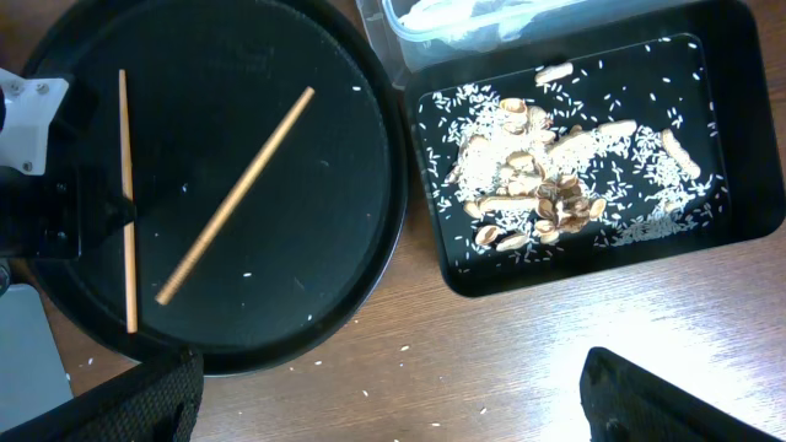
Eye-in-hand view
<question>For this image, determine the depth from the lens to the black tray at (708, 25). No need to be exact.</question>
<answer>33 cm</answer>
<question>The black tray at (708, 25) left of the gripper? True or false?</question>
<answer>False</answer>
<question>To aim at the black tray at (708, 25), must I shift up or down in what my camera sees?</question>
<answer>Up</answer>
